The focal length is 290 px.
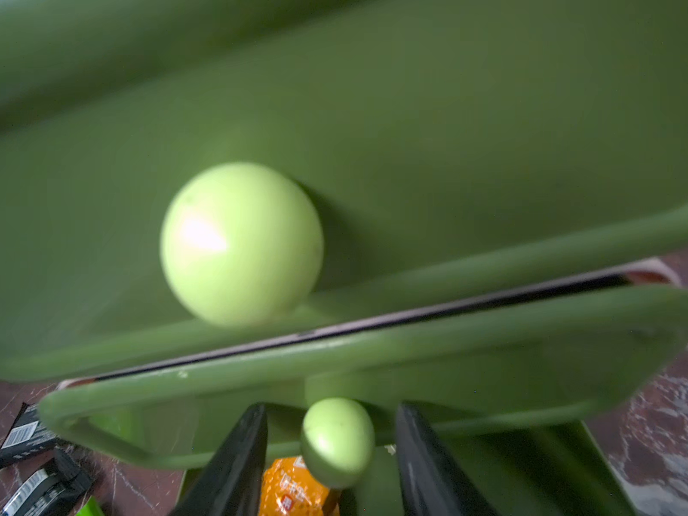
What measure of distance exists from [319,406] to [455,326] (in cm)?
4.8

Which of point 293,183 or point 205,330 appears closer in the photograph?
point 293,183

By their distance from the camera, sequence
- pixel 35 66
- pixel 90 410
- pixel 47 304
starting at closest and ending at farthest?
pixel 35 66 → pixel 47 304 → pixel 90 410

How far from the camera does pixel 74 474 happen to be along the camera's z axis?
0.21m

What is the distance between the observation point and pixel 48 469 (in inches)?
8.29

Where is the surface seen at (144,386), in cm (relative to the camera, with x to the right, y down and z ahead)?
(-5.8, 3.4, 8.1)

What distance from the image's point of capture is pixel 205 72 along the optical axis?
0.04 m

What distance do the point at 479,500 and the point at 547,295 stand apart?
4.4cm

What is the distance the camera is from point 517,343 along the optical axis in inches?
2.94

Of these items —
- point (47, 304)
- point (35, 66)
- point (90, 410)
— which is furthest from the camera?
point (90, 410)

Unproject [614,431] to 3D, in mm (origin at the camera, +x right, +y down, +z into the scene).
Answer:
(153, 92, 174)

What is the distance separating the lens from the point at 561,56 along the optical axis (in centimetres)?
4.2

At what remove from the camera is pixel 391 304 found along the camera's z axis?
67mm

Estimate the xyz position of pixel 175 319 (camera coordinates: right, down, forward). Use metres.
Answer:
(-0.041, 0.014, 0.069)

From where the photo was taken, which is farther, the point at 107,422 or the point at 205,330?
the point at 107,422

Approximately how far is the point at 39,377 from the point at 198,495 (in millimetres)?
58

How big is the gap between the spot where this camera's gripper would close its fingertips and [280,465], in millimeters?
96

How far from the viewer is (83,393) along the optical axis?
0.08 metres

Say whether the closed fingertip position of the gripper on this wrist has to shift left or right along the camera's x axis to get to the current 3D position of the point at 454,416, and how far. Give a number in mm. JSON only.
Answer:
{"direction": "right", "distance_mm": 41}

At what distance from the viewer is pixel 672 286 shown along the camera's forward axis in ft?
0.22

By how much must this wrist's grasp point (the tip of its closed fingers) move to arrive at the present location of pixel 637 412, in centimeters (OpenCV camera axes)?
(17.4, 3.4, 8.2)

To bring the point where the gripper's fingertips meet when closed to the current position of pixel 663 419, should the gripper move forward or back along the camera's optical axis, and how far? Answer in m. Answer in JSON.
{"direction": "forward", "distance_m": 0.077}

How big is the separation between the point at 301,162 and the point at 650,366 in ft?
0.34

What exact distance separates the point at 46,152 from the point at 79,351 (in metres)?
0.05

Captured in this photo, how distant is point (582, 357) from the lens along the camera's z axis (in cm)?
8.1

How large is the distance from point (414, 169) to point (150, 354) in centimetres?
7.7

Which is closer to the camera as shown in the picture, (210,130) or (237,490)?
(210,130)
